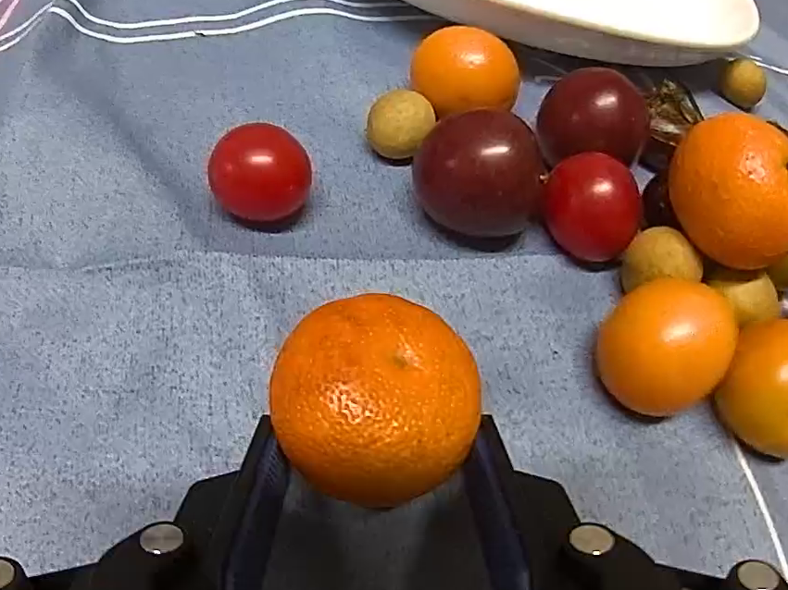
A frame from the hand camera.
Q: A bar sliding in from the right side of the image would reach which one last, the lone cherry tomato at pixel (258, 171) or the mandarin at pixel (377, 398)?
A: the lone cherry tomato B: the mandarin
A: A: the lone cherry tomato
Q: If the rule is 'grab the mandarin at pixel (377, 398) unless it is closer to the camera than the lone cherry tomato at pixel (258, 171)', should the mandarin at pixel (377, 398) be grabbed?
A: yes B: no
A: B: no
Q: Knock the mandarin at pixel (377, 398) into the lone cherry tomato at pixel (258, 171): which way does the lone cherry tomato at pixel (258, 171) go on camera, right or left?
A: right B: left
A: B: left
Q: Scanning the photo bottom row first and moving up, which gets encountered later, the lone cherry tomato at pixel (258, 171) or the mandarin at pixel (377, 398)?
A: the lone cherry tomato B: the mandarin
A: A: the lone cherry tomato
Q: When rendering a z-buffer whose values increase with distance from the camera, which has the larger value, the lone cherry tomato at pixel (258, 171) or the mandarin at pixel (377, 398)?
A: the lone cherry tomato B: the mandarin
A: A: the lone cherry tomato
